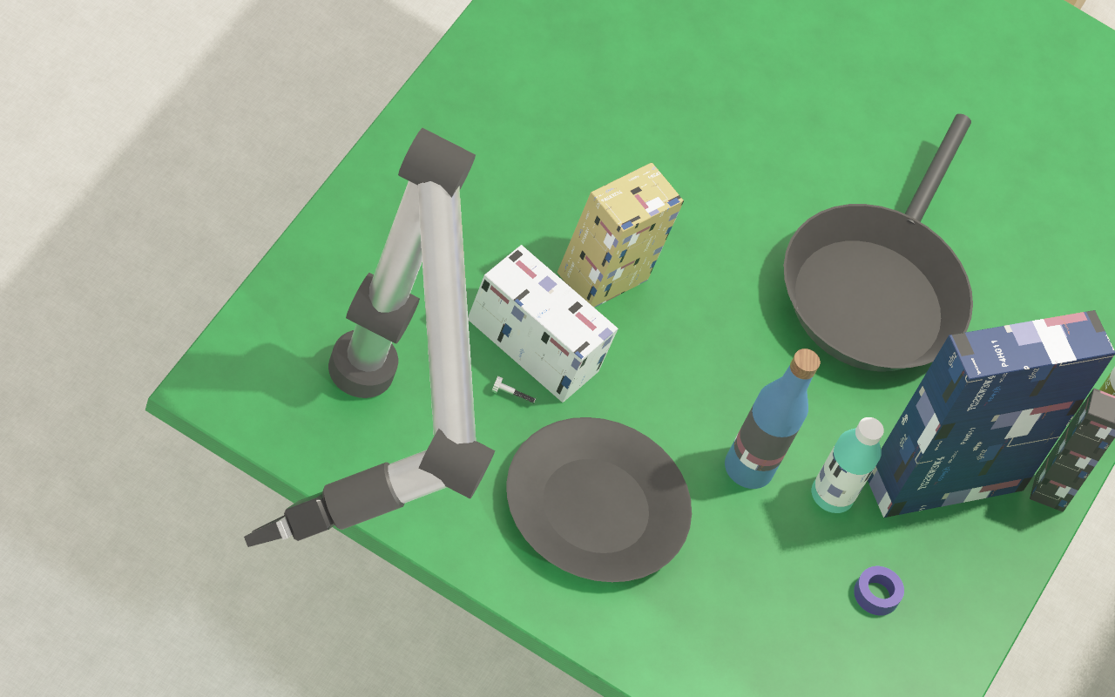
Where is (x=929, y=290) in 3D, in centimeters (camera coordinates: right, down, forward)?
(45.8, -7.1, 429.2)

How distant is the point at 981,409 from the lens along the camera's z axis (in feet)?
12.884

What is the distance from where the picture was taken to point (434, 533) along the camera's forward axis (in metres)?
3.934

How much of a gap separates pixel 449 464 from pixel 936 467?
63.7 cm

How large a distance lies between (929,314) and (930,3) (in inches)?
19.84

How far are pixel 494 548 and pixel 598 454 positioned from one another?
18.5 centimetres

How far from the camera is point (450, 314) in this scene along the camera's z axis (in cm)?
371.1

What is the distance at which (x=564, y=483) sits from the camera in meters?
4.007

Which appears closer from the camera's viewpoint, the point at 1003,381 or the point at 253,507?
the point at 1003,381

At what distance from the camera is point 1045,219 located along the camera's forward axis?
4405 millimetres

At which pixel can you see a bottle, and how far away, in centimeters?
[848, 466], 400.1 centimeters

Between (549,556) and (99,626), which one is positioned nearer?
(549,556)

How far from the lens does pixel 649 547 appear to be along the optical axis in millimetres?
3980

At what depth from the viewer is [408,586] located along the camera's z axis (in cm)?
480.4

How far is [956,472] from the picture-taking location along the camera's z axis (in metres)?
4.051

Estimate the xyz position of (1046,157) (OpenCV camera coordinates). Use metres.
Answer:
(0.625, -0.244, 4.462)

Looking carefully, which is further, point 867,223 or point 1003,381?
point 867,223

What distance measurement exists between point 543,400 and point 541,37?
0.541 metres

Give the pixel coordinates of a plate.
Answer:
[598,499]
